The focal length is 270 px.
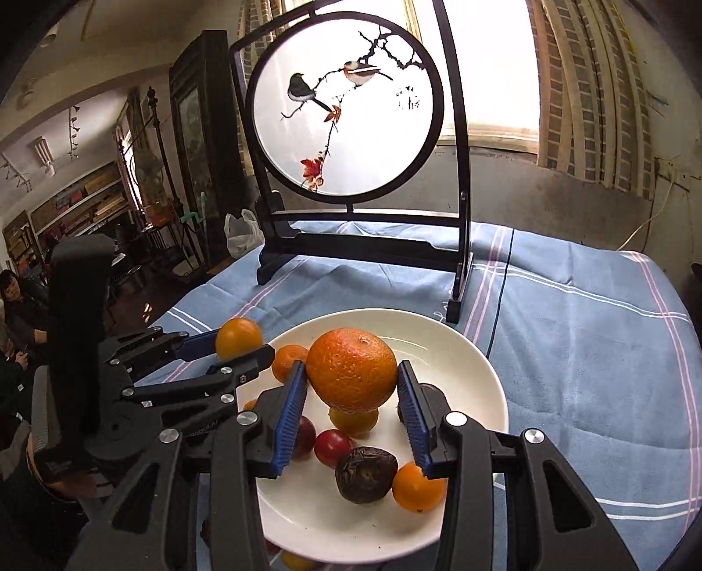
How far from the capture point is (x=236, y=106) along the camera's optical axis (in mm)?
1133

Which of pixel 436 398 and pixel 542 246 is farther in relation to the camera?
pixel 542 246

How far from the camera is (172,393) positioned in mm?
110

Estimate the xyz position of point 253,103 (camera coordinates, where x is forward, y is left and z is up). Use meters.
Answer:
(0.323, 0.157, 0.309)

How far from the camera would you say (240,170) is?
1.336 metres

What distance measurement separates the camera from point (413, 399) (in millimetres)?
87

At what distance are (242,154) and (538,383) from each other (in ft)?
4.187

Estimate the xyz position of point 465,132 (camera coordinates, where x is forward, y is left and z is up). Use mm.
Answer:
(244, -127, 188)

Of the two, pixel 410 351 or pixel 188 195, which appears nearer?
pixel 410 351

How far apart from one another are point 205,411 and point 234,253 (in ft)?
4.107

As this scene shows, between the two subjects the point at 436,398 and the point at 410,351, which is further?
the point at 410,351

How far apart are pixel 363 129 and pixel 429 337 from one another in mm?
274

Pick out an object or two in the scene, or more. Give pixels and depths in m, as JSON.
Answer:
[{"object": "red fruit", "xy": [334, 442], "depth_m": 0.185}, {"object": "dimpled orange", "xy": [352, 370], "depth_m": 0.106}]

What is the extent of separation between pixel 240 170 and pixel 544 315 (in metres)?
1.577

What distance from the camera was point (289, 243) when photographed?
48.9 cm

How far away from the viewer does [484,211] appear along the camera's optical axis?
35.59 inches

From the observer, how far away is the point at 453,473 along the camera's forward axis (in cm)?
5.6

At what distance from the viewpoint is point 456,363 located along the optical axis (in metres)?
0.241
